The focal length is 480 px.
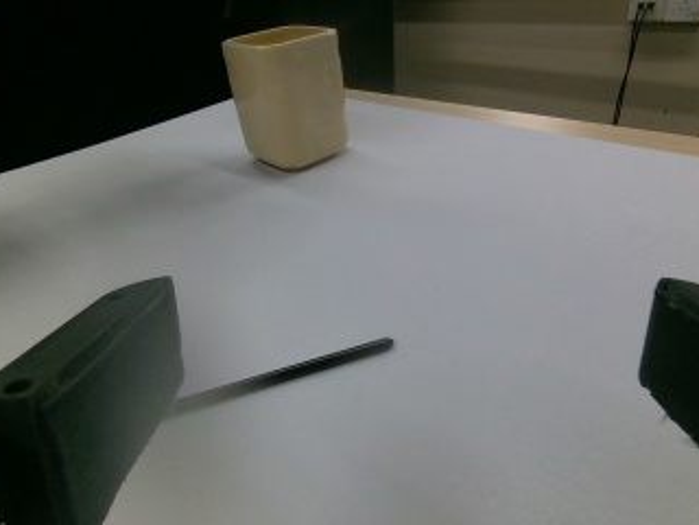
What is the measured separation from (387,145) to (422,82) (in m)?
1.432

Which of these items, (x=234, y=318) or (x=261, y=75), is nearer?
(x=234, y=318)

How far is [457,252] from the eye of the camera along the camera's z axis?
30.2 centimetres

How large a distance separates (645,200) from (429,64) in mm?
1545

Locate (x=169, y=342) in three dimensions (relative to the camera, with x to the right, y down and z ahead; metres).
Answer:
(-0.031, 0.014, 0.082)

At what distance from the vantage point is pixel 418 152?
445 mm

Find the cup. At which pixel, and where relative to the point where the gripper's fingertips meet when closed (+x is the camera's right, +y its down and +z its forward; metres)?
[289,97], offset (-0.063, -0.145, 0.288)

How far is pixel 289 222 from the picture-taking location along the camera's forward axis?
1.189ft

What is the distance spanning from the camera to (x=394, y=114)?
0.546 m

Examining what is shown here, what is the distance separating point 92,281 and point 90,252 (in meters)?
0.043

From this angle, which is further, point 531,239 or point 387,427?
point 531,239

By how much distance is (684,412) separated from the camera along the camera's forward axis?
0.080 m

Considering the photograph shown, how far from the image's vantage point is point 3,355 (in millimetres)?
273

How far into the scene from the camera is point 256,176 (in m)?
0.445

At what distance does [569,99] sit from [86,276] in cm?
151.1

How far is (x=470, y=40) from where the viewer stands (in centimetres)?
156.4

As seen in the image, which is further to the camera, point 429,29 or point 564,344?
point 429,29

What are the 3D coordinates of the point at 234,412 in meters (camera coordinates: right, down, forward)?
(-0.052, 0.069, 0.219)
